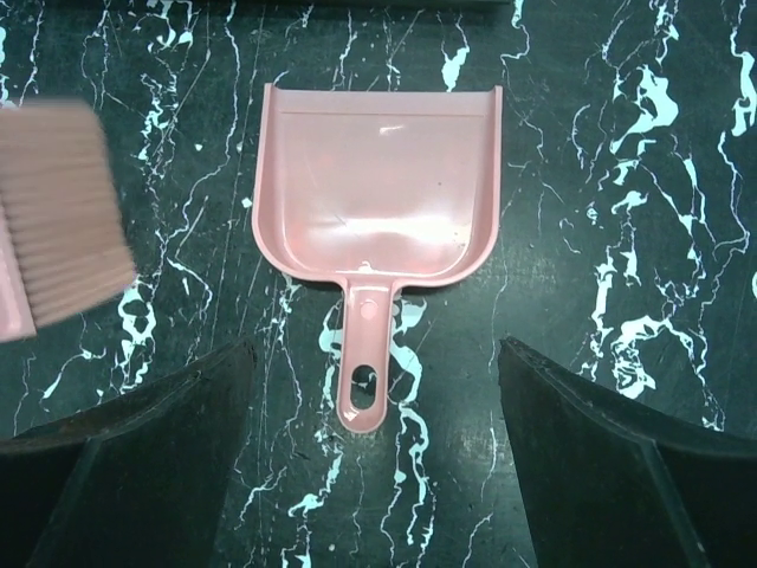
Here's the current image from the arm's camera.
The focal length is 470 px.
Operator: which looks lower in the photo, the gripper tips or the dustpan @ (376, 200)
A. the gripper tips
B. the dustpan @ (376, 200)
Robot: A
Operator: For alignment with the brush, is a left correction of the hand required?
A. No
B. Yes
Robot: B
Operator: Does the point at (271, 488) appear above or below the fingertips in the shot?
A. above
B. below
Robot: B
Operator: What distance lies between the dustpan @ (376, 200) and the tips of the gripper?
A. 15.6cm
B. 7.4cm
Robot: A
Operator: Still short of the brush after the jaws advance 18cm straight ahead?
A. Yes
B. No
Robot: B
